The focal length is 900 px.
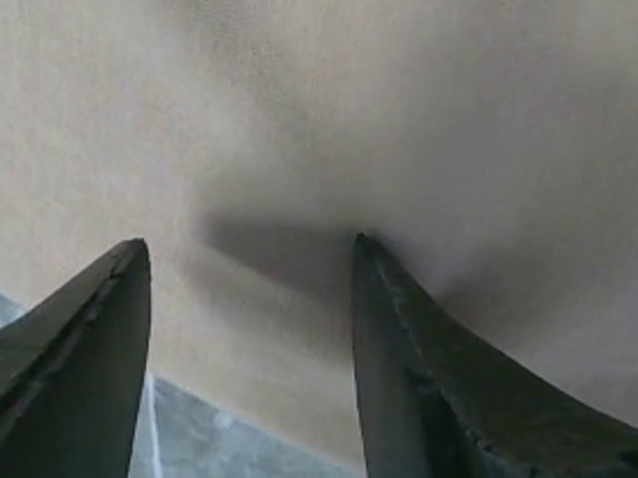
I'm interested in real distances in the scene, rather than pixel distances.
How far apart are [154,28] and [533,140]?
2.43 inches

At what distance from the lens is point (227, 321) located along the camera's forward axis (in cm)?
17.2

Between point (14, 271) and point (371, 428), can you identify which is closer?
point (371, 428)

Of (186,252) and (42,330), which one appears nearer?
(42,330)

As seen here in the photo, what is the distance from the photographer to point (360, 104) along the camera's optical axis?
136 mm

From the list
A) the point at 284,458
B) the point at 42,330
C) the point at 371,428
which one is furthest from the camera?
the point at 284,458

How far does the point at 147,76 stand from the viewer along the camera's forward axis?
0.485 ft

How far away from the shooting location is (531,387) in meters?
0.090

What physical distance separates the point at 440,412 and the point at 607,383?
7.4cm

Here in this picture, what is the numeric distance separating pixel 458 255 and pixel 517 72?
0.105 feet

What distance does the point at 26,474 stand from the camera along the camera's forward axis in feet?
0.274

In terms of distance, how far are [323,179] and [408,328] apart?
46 mm

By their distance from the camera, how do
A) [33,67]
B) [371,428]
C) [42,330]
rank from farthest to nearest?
[33,67], [371,428], [42,330]

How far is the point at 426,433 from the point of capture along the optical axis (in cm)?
7.9

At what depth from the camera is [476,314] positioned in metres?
0.148

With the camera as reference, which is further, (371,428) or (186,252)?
(186,252)

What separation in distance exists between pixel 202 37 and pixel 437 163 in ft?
0.136

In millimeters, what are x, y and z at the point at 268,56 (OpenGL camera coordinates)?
(-8, 28, -136)

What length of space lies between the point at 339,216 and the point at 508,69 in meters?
0.039

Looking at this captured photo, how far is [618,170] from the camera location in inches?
5.01

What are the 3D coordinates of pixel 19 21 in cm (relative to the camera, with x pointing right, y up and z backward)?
(-5.3, 3.8, -15.3)

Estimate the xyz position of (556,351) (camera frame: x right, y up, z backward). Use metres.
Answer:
(0.038, -0.018, -0.147)

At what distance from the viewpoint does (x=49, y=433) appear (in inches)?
3.55
